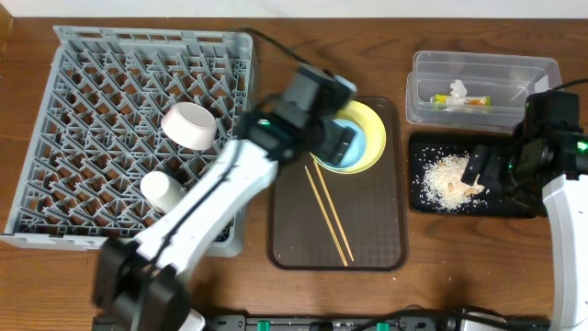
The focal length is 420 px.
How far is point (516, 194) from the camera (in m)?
0.627
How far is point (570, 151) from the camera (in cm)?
46.5
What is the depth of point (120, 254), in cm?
41.5
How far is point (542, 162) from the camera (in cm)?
48.4
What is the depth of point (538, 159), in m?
0.484
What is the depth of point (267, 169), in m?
0.498
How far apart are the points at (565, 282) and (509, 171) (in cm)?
21.2
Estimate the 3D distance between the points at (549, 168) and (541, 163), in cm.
1.0
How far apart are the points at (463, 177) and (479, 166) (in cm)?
2.9
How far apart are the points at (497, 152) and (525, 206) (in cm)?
9.2
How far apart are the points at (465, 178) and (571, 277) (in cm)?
27.0
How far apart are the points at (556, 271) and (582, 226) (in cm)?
5.8
